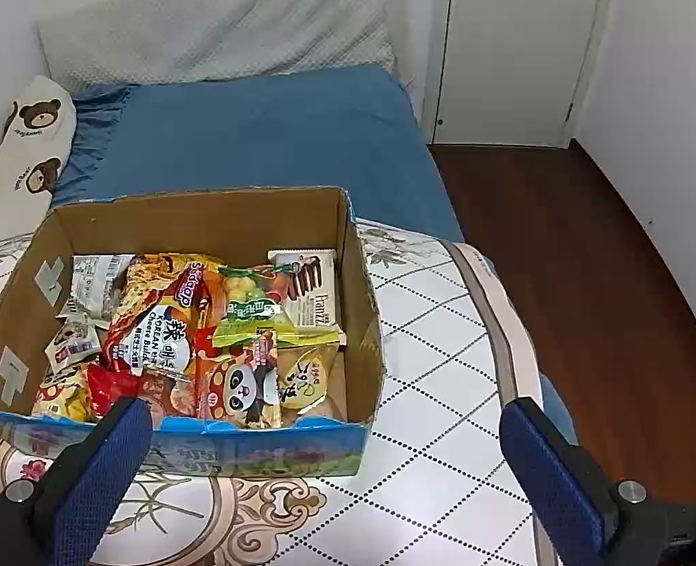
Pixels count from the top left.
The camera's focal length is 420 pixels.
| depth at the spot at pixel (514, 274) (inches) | 58.0 |
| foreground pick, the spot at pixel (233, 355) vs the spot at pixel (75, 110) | spot at pixel (233, 355) |
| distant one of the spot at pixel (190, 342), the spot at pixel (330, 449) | spot at pixel (190, 342) |
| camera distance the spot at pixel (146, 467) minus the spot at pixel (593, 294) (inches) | -44.3 |
